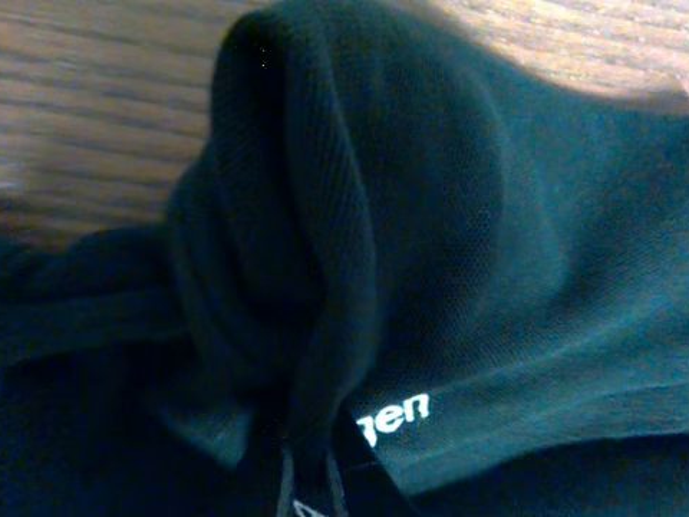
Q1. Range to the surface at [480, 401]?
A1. 5.2 inches, roughly.

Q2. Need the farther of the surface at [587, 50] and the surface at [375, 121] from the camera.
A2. The surface at [587, 50].

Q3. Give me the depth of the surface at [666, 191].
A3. It's about 5.8 inches away.

